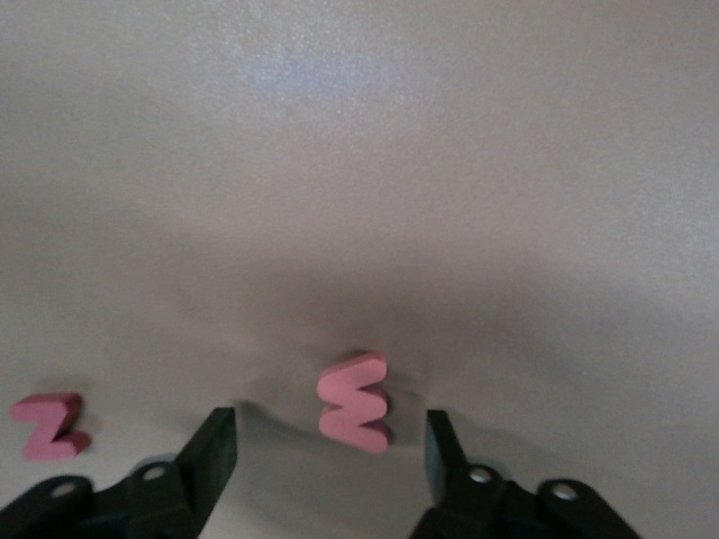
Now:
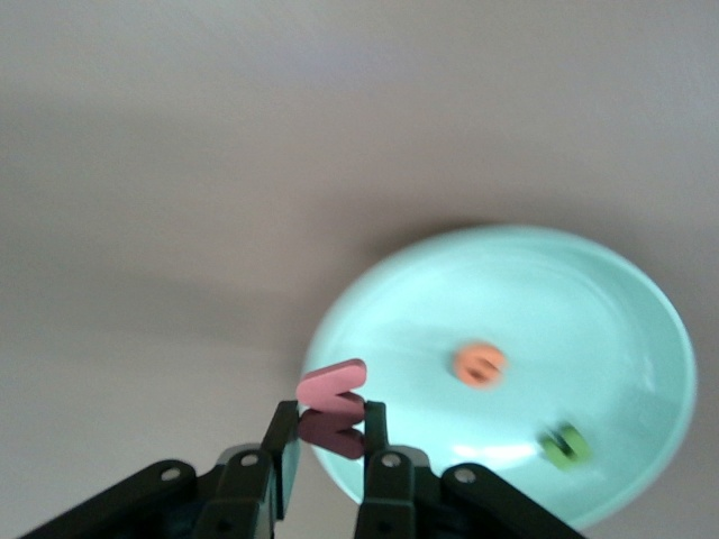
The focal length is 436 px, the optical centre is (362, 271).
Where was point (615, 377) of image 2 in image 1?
out of view
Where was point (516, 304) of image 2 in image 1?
out of view
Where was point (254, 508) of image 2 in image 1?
on the gripper
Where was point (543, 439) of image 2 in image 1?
out of view
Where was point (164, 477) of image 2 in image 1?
on the gripper
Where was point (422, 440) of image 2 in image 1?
out of view
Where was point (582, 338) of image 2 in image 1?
out of view
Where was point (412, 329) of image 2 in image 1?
out of view
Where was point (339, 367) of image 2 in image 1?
moved
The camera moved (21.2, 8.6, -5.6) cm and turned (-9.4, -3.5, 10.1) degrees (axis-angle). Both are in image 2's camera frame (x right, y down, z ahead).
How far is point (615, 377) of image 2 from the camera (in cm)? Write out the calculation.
In image 1: out of view, so can't triangulate
Depth: about 24.0 cm
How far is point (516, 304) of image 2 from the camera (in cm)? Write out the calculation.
In image 1: out of view, so can't triangulate
Depth: about 22.9 cm
